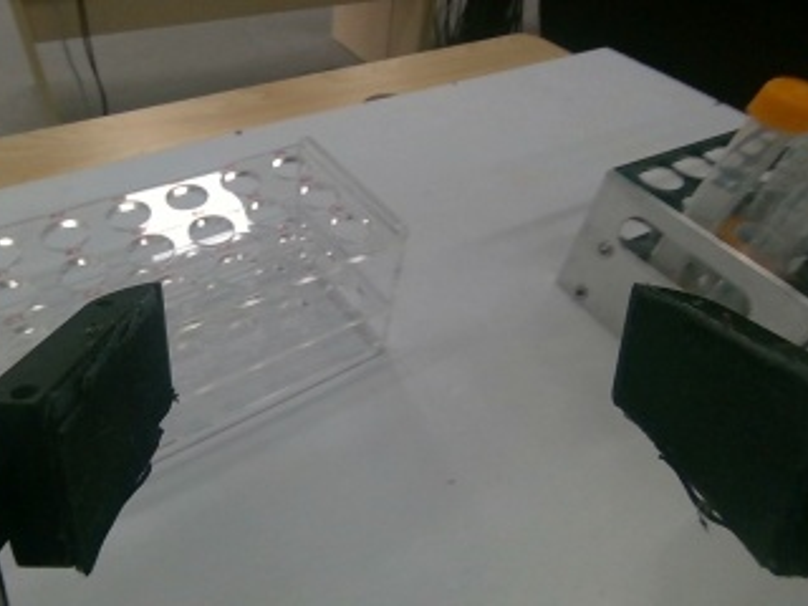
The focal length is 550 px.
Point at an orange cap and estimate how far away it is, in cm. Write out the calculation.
Location: (791, 104)
Endpoints: (778, 128), (800, 82)
Apparent span = sqrt((800 - 778)**2 + (128 - 82)**2) = 51 px
True span ~ 1.7 cm
Distance = focal length * true span / apparent span = 550 * 1.7 / 51 = 18.3 cm
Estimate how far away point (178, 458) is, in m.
0.221
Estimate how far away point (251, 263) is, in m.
0.200
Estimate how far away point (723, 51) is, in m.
0.986
